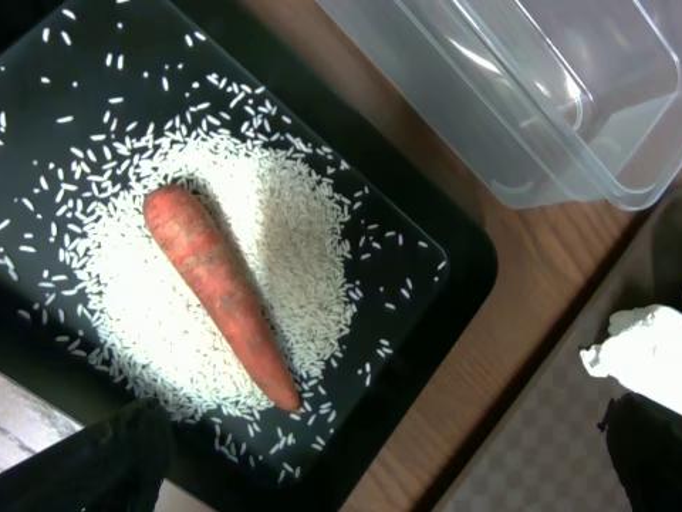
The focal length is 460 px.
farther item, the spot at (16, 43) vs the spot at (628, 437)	The spot at (16, 43).
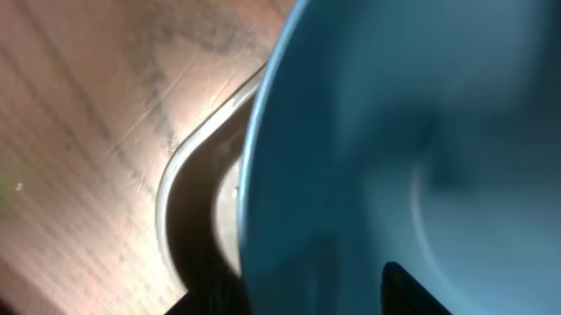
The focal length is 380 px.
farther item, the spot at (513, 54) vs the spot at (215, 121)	The spot at (215, 121).
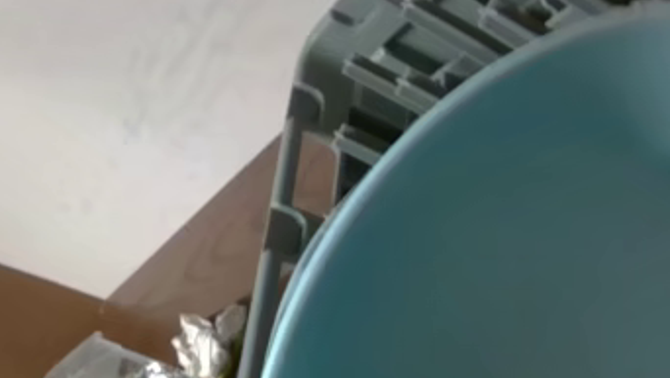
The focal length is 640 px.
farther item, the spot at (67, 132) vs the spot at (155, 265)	The spot at (155, 265).
